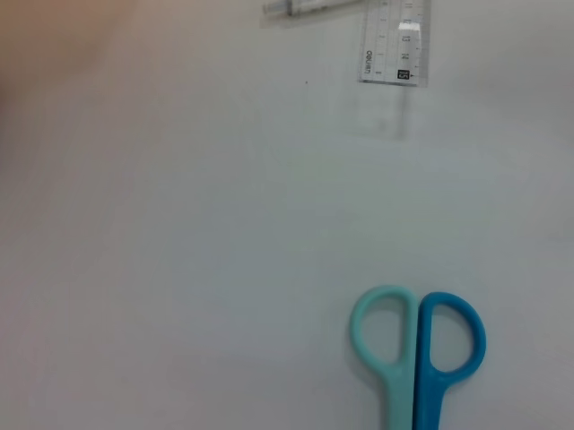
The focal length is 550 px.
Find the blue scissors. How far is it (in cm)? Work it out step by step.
Location: (415, 385)
Endpoints: (359, 357), (482, 357)
Size in the image = 482 - 359 = 123 px
Actual size ≈ 4.7 cm
Distance from the camera = focal length × actual size / size in the image = 550 × 4.7 / 123 = 21.0 cm
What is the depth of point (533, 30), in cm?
26.5
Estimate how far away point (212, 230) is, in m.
0.234
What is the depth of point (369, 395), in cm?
21.2
